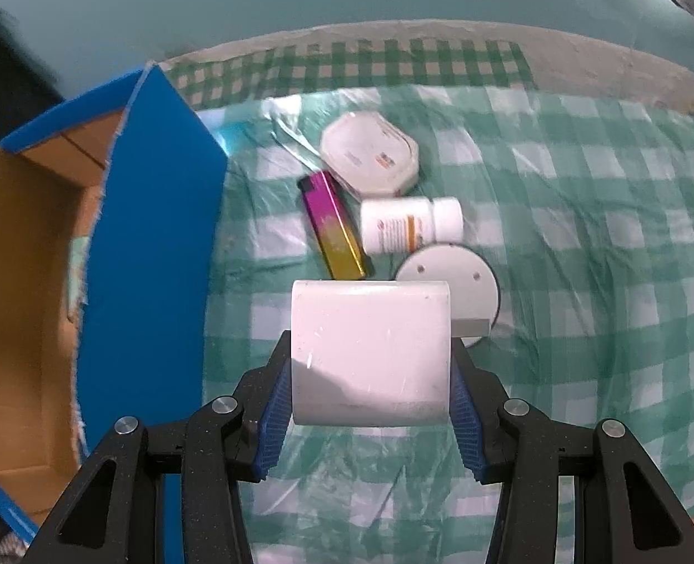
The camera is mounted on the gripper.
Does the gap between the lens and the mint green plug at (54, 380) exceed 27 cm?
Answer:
Not visible.
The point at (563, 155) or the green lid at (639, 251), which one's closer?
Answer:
No green lid in this image.
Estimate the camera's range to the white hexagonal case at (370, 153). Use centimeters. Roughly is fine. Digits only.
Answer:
21
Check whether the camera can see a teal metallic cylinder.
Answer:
Nope.
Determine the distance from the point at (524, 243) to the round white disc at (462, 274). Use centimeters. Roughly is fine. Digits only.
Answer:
6
